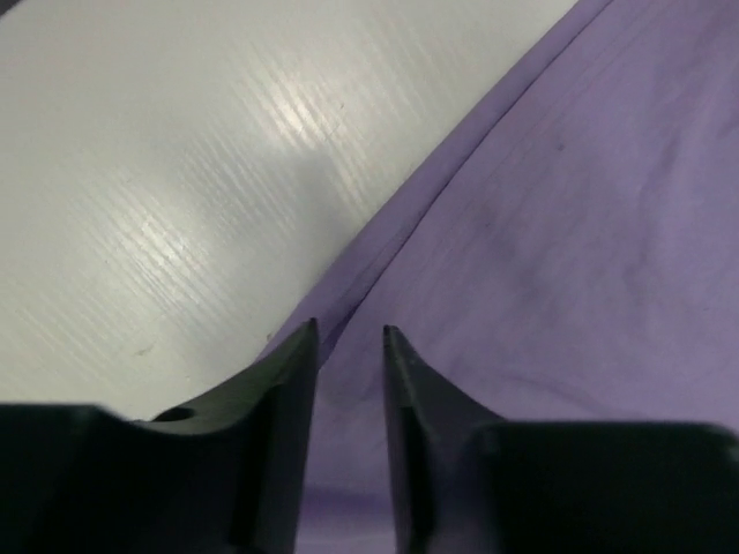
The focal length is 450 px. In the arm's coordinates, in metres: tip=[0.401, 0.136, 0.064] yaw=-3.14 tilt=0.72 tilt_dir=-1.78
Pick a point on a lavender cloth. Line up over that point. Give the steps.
Lavender cloth: at (555, 256)
Where the gripper would land: (334, 301)
Gap right in the picture ≈ 0.102 m
Gap up in the picture ≈ 0.019 m
Picture right, in the arm's axes = (cos(yaw), sin(yaw)) = (cos(-3.14), sin(-3.14)) = (-1.000, -0.002)
Picture up, in the arm's axes = (-sin(yaw), cos(yaw)) = (0.002, -1.000)
Move = gap right × picture right + gap up × picture up = 0.102 × (-1.000, -0.002) + 0.019 × (0.002, -1.000) = (-0.102, -0.019) m
Target = tip + move = (0.401, 0.136) + (-0.102, -0.019) = (0.299, 0.117) m
Distance to move = √((-0.102)² + (-0.019)²) = 0.104 m
Already lined up (within 0.02 m)? 0.104 ≥ 0.02, so no
